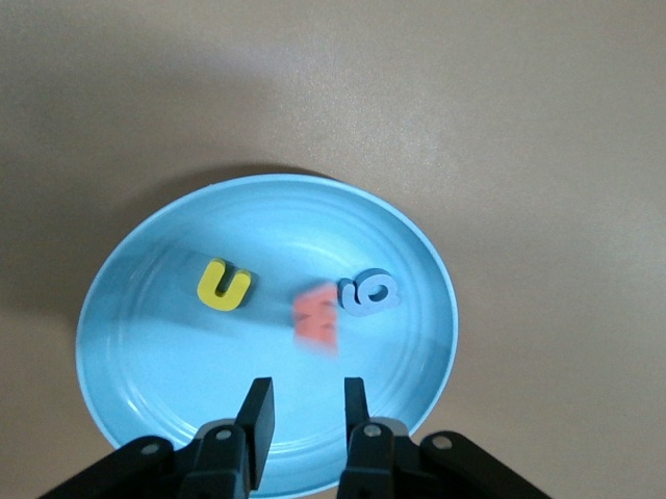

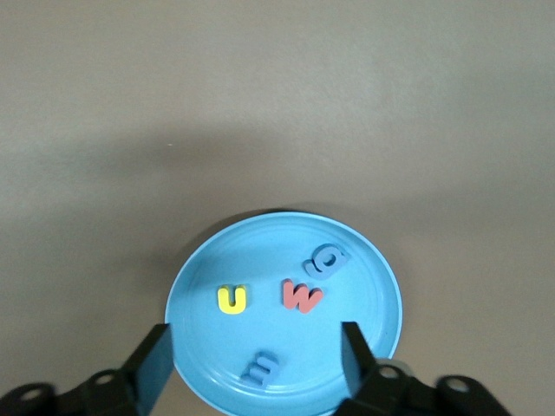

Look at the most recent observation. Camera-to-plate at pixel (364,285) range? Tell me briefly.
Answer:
The depth of the plate at pixel (364,285) is 29.0 centimeters.
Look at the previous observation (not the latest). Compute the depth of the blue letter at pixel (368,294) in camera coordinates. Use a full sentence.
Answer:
The camera depth at the blue letter at pixel (368,294) is 22.8 centimeters.
